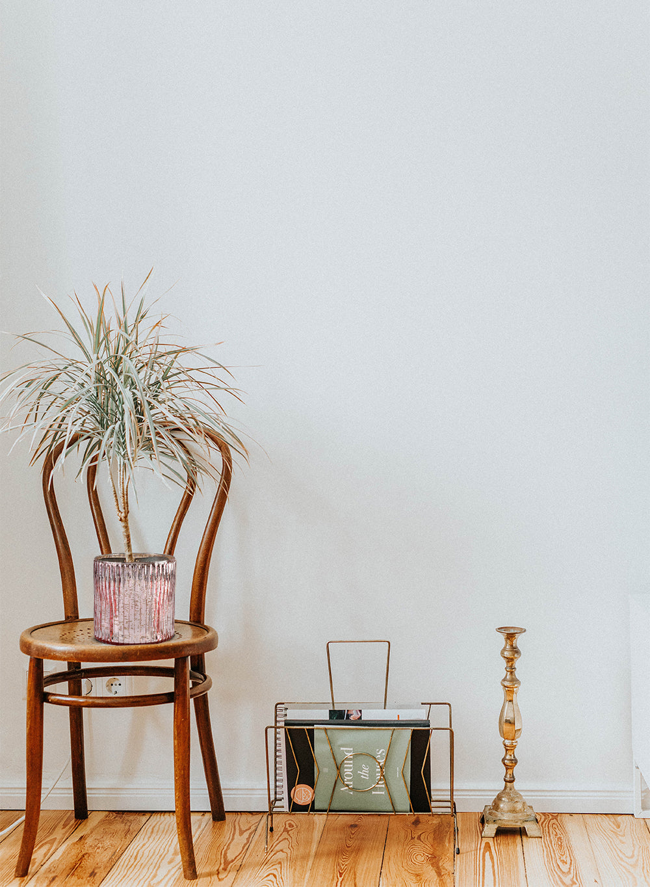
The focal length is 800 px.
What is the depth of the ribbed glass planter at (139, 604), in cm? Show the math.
Endpoints: (135, 554), (135, 644)
True span ≈ 17.9 cm
Span in the image = 644 - 554 = 90 px
Distance = focal length × true span / span in the image = 800 × 17.9 / 90 = 159.1 cm
